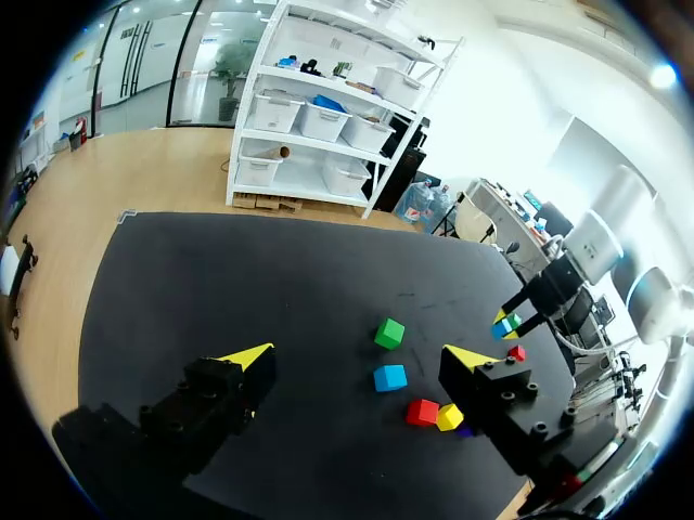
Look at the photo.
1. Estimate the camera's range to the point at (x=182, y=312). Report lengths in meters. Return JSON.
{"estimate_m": 0.221}
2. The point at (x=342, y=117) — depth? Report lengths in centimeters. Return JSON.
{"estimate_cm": 119.4}
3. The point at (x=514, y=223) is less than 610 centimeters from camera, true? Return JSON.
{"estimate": true}
